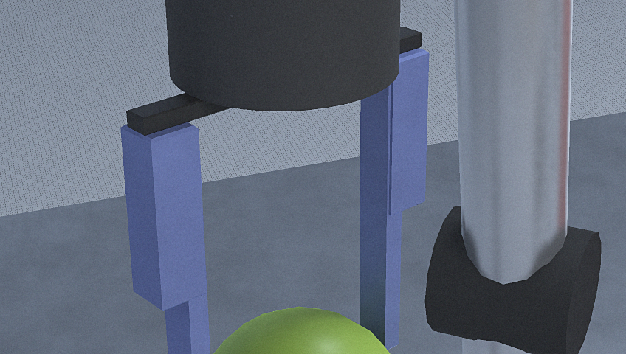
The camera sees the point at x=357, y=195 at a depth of 1264 mm.
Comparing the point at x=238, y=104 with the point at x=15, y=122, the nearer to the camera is the point at x=238, y=104.
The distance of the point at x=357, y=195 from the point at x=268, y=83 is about 868 mm.
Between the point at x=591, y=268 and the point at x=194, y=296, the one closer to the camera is the point at x=194, y=296.
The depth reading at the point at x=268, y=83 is 399 mm.
